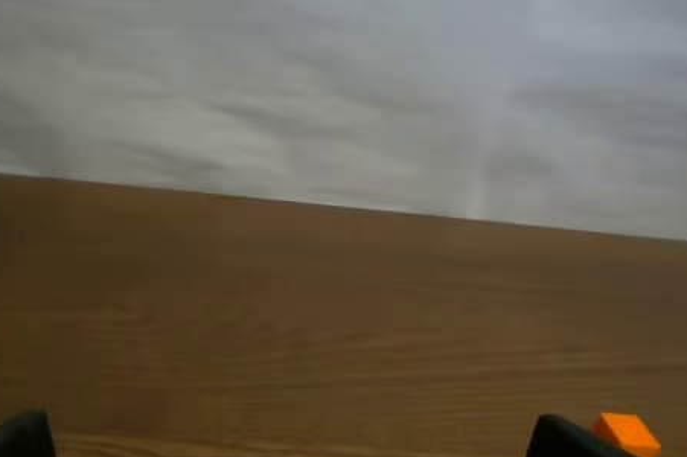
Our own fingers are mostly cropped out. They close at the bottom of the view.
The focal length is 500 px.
Does the orange cube appear on the right-hand side relative to the gripper? Yes or no?
Answer:
yes
tcp to the orange cube along the approach axis, how far
Use a full sentence.
Answer:
To be level with the orange cube, the gripper must still advance 17.7 centimeters.
